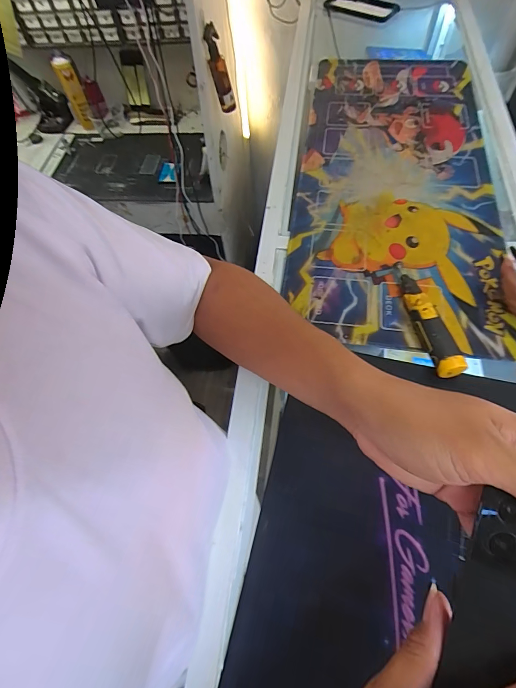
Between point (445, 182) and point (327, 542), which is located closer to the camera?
point (327, 542)

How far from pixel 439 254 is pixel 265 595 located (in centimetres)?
46.0

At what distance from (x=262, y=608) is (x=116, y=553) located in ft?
0.587

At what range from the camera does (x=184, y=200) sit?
945 millimetres

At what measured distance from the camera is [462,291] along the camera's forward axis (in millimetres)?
459

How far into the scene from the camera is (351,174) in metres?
0.565

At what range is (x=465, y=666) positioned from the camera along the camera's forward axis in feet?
0.634

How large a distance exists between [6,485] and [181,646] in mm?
198

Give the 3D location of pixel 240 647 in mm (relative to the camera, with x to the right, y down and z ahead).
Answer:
(-15, 259, 300)

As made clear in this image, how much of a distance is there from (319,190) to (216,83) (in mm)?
417

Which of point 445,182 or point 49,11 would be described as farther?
point 49,11

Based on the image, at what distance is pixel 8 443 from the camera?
0.172 meters

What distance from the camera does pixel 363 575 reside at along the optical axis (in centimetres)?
31.2

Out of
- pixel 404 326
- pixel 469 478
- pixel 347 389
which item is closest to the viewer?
pixel 469 478

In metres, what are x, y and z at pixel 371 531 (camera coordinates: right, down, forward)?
(0.106, 0.175, 0.329)

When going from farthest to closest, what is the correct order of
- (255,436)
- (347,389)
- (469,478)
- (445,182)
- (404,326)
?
(445,182), (404,326), (255,436), (347,389), (469,478)

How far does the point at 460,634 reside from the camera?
20.0 cm

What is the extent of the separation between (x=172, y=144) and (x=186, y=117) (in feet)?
0.891

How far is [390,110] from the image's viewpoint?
63.7cm

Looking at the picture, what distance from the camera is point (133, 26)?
32.69 inches

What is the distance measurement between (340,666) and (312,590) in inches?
2.10

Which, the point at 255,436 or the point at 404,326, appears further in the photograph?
the point at 404,326

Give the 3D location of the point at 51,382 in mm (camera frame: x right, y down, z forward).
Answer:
(-115, 22, 197)
